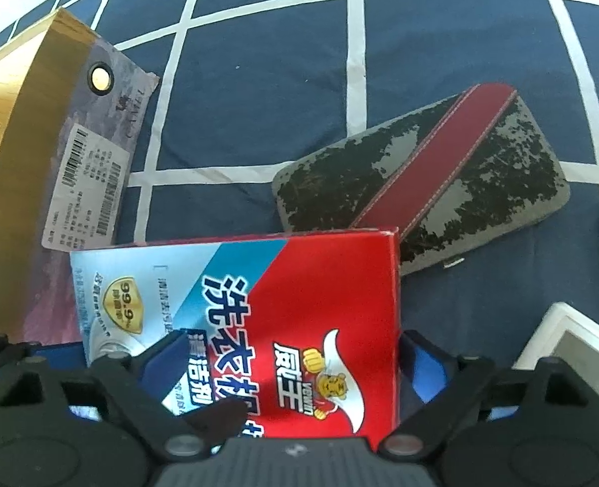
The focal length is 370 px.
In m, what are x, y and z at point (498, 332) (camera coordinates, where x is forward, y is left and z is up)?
(0.170, -0.103, -0.046)

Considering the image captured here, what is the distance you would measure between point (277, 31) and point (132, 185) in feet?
0.524

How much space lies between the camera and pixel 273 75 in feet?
0.783

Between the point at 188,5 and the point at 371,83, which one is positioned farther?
the point at 188,5

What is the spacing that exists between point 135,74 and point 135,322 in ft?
0.683

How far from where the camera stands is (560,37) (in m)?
0.177

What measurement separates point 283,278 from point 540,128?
0.156 metres

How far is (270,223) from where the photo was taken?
22.1 cm

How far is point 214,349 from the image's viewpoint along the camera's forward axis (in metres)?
0.137

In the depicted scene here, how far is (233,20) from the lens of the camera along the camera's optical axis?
26.3 centimetres

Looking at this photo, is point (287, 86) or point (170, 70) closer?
point (287, 86)

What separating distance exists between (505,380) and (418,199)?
11.1 cm

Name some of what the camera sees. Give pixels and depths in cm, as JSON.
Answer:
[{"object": "navy checked bedsheet", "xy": [274, 63], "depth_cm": 24.1}]

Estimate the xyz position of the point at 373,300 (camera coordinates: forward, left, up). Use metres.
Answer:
(0.118, -0.024, -0.018)

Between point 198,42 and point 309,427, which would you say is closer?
point 309,427

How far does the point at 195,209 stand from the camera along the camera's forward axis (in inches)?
9.44

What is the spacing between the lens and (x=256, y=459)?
0.171 feet

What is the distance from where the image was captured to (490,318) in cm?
17.3
